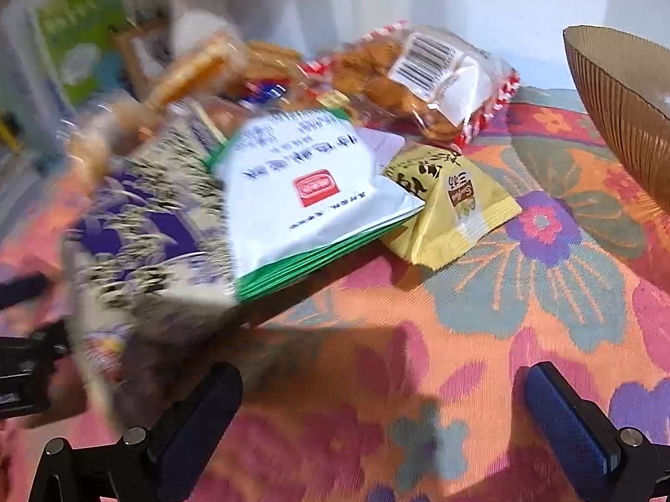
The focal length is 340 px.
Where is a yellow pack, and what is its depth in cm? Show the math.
Position in the image: (466, 202)
Edge pixels: (391, 163), (473, 245)
Apparent span = √((473 − 391)² + (245 − 163)²) = 116 px
Actual span ≈ 4.9 cm
Depth = focal length × actual span ÷ apparent span = 340 × 4.9 ÷ 116 = 14.4 cm
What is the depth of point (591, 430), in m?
0.066
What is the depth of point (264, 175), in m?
0.111
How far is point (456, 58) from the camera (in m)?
0.166
